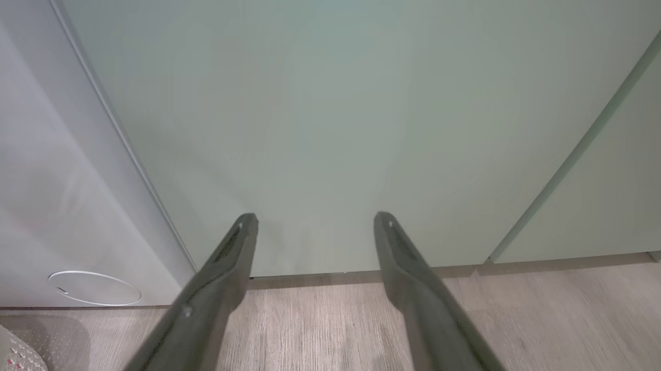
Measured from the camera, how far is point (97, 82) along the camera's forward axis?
0.668 feet

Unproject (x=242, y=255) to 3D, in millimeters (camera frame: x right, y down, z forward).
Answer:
(-26, 21, 86)

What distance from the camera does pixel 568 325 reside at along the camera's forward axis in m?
0.48

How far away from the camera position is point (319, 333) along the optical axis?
446mm

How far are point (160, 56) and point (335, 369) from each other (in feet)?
1.42

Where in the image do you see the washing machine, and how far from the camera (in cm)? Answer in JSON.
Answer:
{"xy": [9, 199], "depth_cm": 24.5}

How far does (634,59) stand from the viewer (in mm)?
241

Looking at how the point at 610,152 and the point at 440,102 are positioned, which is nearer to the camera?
the point at 440,102

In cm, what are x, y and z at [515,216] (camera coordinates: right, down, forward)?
(23.3, 3.9, 37.6)

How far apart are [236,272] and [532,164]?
33.6 centimetres

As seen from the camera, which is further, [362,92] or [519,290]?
[519,290]

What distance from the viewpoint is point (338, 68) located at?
8.53 inches

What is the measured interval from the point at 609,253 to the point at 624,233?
0.06 m

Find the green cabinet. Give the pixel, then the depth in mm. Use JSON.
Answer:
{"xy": [349, 109], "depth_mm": 241}

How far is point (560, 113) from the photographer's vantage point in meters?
0.27

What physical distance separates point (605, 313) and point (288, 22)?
67.2 cm

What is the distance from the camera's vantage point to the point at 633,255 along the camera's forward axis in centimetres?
59.9

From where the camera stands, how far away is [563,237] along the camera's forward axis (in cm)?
42.3

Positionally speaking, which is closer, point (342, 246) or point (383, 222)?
point (383, 222)
